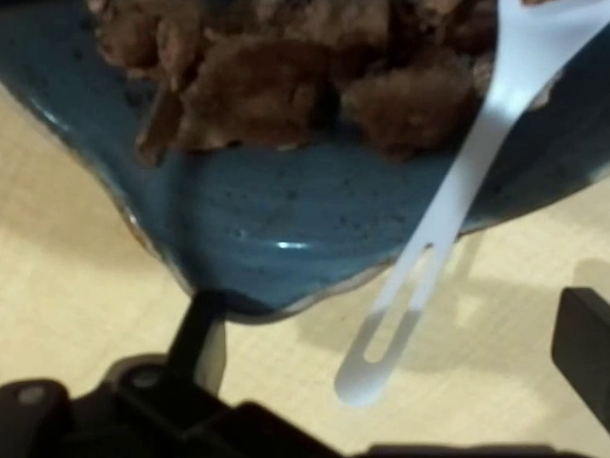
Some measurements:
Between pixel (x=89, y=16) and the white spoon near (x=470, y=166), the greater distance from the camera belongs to the white spoon near (x=470, y=166).
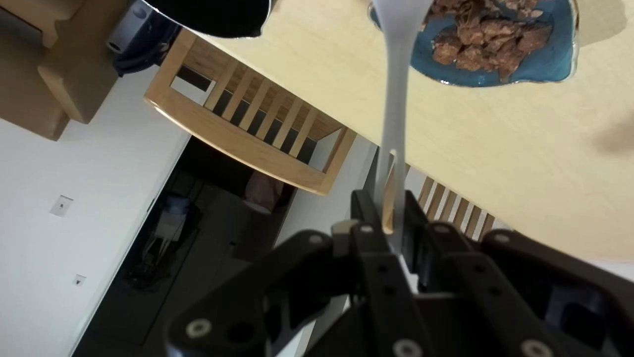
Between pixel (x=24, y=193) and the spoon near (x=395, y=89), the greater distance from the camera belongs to pixel (x=24, y=193).
